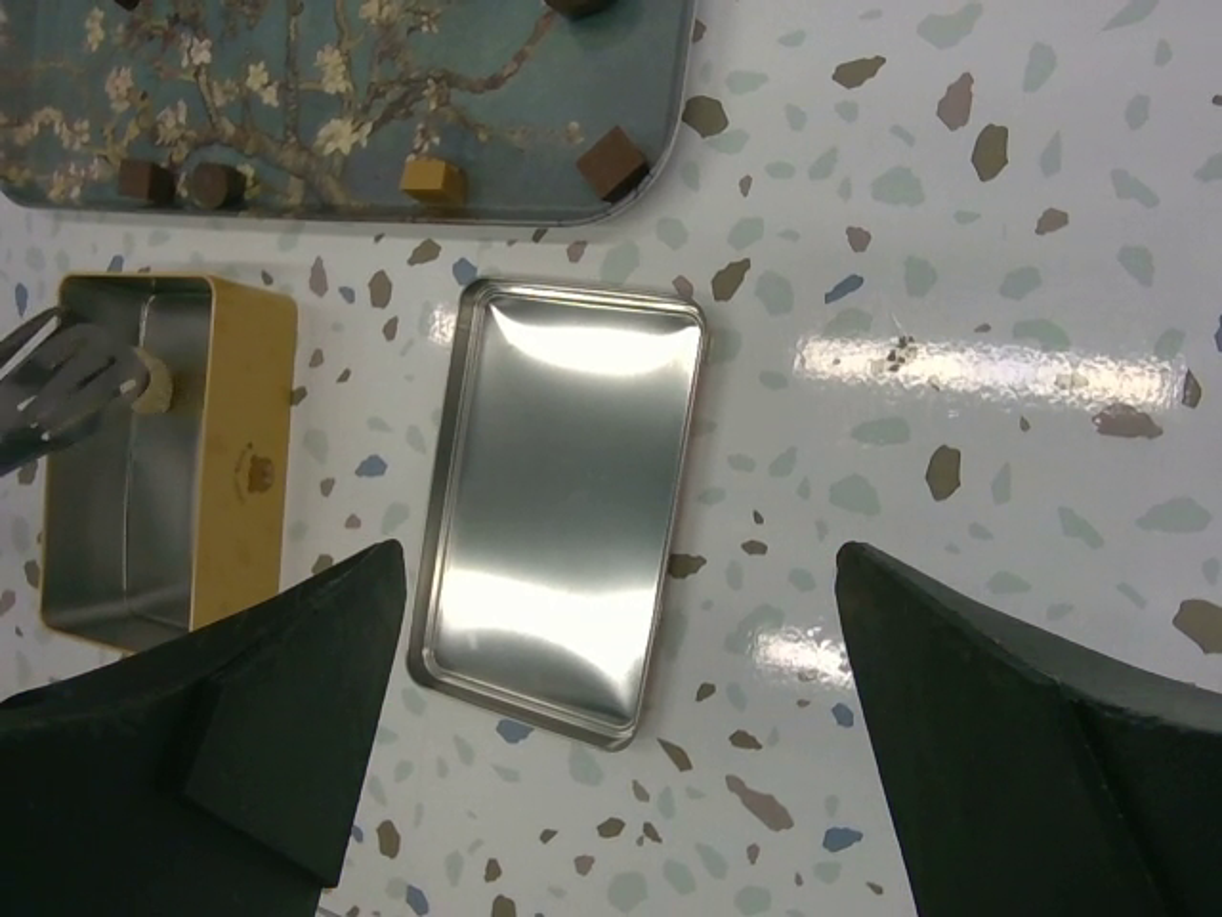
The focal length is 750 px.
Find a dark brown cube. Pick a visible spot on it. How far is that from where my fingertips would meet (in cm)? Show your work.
Where the fingertips would meet: pixel (619, 560), depth ≈ 14.9 cm
Dark brown cube: pixel (613, 163), depth ≈ 30.5 cm
Ahead = object depth − fingertip depth = 30.5 − 14.9 = 15.6 cm
Right of the fingertips ≈ -0.4 cm
Down from the fingertips ≈ -14.3 cm
Distance = √(ahead² + right² + down²) = √(15.6² + (-0.4)² + (-14.3)²) = 21.2 cm
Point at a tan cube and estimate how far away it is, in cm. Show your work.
Position in the image: (434, 182)
Opposite edges: (401, 182), (466, 182)
Span in the image = 466 − 401 = 65 px
Actual span ≈ 2.9 cm
Depth = focal length × actual span ÷ span in the image = 750 × 2.9 ÷ 65 = 33.5 cm
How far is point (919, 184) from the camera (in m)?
0.283
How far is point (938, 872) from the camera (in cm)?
10.2
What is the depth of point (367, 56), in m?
0.367
